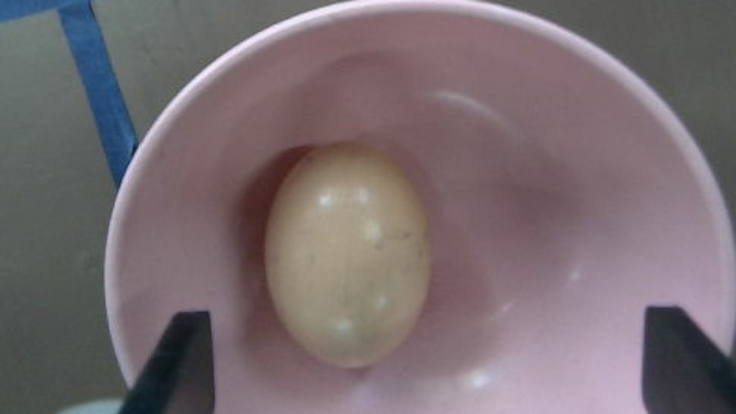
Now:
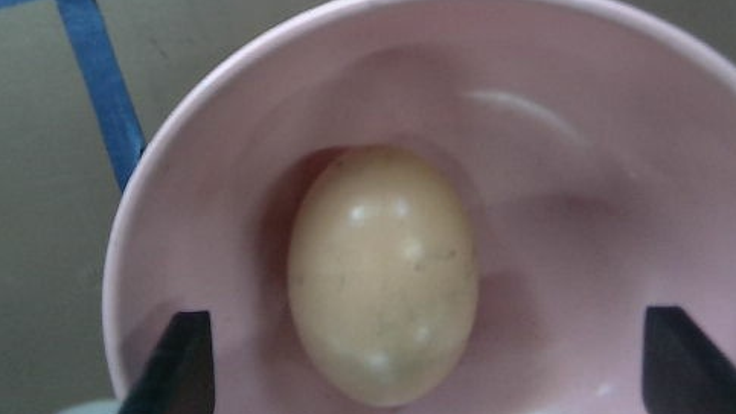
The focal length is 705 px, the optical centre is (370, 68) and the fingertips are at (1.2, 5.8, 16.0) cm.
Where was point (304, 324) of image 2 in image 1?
[279, 298]
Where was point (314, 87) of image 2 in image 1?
[286, 90]
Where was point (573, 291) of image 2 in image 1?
[513, 265]
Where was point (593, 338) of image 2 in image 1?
[530, 305]
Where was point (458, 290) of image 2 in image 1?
[412, 265]
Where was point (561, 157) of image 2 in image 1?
[503, 150]
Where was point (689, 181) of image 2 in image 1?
[608, 172]
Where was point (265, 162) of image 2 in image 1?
[245, 157]
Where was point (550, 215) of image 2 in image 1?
[494, 200]
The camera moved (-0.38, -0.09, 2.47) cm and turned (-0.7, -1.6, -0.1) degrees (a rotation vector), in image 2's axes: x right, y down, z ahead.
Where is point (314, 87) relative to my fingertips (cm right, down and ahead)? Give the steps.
Match in image 1: (286, 90)
Lens distortion: small
Without the rotation = (286, 90) rotated by (0.7, 1.6, 0.1) degrees = (306, 81)
Parallax in x = 306 - 314 = -8 px, too small to triangulate
Depth ≈ 15.8 cm
Right of the camera = (x - centre x) * depth / focal length = (314 - 370) * 15.8 / 705 = -1.3 cm
Down from the camera = (y - centre y) * depth / focal length = (87 - 68) * 15.8 / 705 = 0.4 cm
From the fingertips = (right, down, depth) - fingertips = (-1.3, 0.4, 15.8) - (1.2, 5.8, 16.0) = (-2.5, -5.4, -0.2) cm
Between the fingers? no
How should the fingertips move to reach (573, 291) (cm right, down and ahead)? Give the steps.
Match in image 1: (513, 265)
Lens distortion: small
Without the rotation = (513, 265) rotated by (0.7, 1.6, 0.1) degrees = (533, 257)
Parallax in x = 533 - 573 = -40 px
Pixels from centre = 533 - 370 = 163 px
Depth = (focal length * move right - pixels from centre * move ahead) / parallax = (705 * (-0.38) - 163 * 2.47) / (-40) = (-267.9 - 402.61) / (-40) = -670.51 / (-40) = 16.8 cm
Right of the camera = (x - centre x) * depth / focal length = (573 - 370) * 16.8 / 705 = 4.8 cm
Down from the camera = (y - centre y) * depth / focal length = (291 - 68) * 16.8 / 705 = 5.3 cm
From the fingertips = (right, down, depth) - fingertips = (4.8, 5.3, 16.8) - (1.2, 5.8, 16.0) = (3.6, -0.5, 0.8) cm
Between the fingers? maybe
